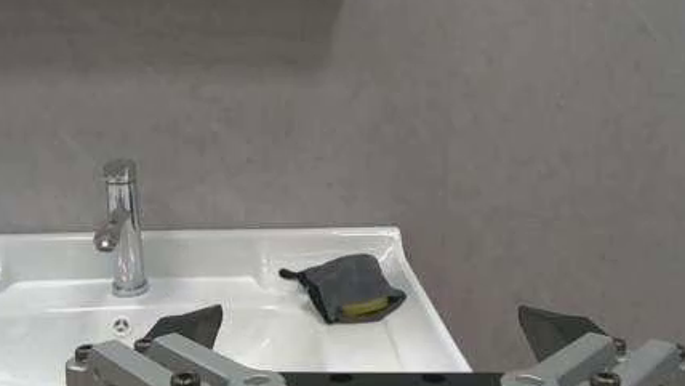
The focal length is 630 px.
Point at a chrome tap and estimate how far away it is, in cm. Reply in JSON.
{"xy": [119, 173], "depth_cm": 82.5}
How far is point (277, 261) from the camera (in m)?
0.931
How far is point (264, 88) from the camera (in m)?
0.912
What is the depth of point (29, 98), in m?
0.881
